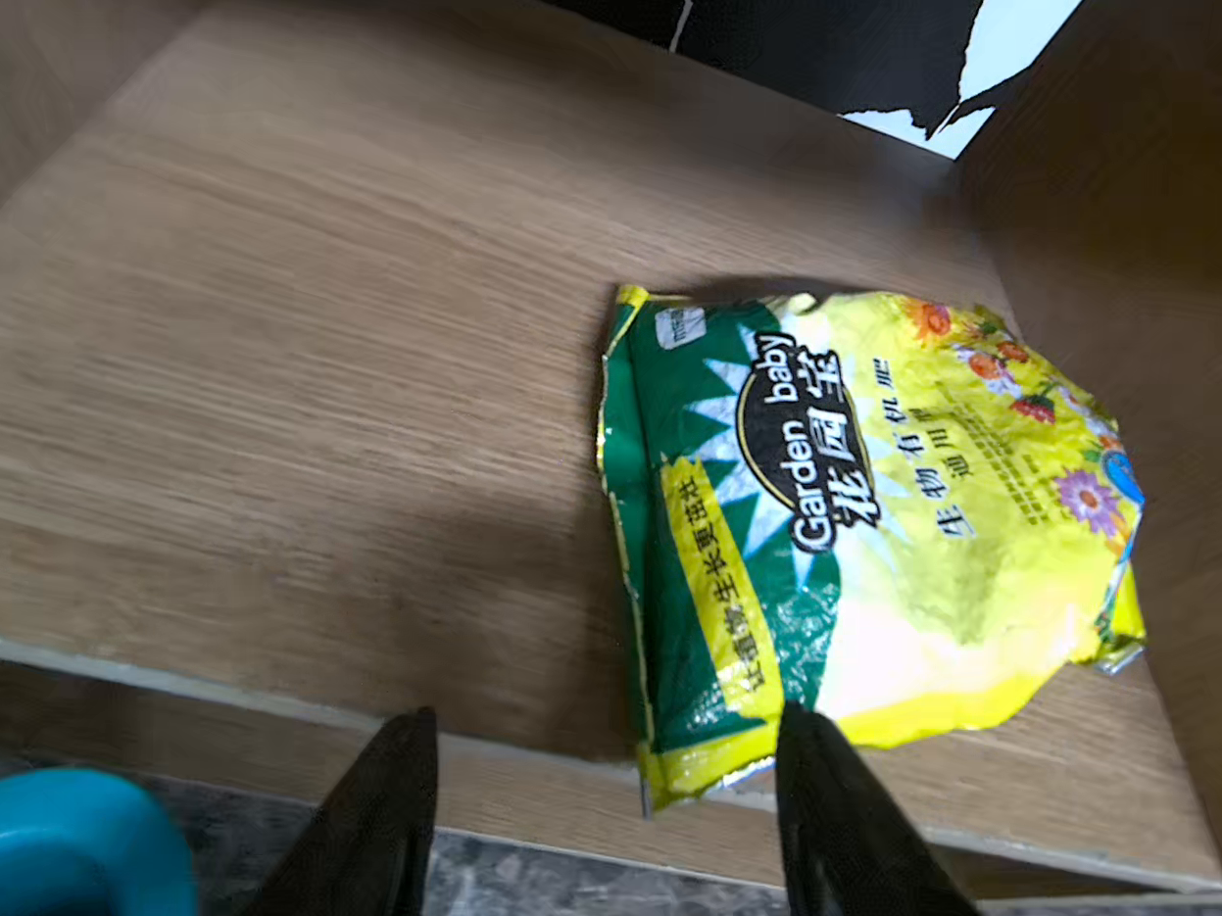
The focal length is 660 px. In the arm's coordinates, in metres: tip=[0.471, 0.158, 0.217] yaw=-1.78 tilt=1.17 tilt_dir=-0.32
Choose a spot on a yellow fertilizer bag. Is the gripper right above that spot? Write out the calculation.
Yellow fertilizer bag: pixel (872, 485)
Spot straight below the gripper: (560, 778)
Offset right in the picture: about 0.062 m
Offset up in the picture: about 0.050 m
Picture right, in the arm's axes = (cos(yaw), sin(yaw)) = (cos(-1.78), sin(-1.78)) = (-0.208, -0.978)
Picture up, in the arm's axes = (-sin(yaw), cos(yaw)) = (0.978, -0.208)
Move = offset right * picture right + offset up * picture up = 0.062 * (-0.208, -0.978) + 0.050 * (0.978, -0.208) = (0.036, -0.071) m
Goal = tip + move = (0.471, 0.158) + (0.036, -0.071) = (0.507, 0.087) m
Length of the move = sqrt(0.036^2 + (-0.071)^2) = 0.080 m
Lined up (within 0.02 m)? 0.080 >= 0.02, so no
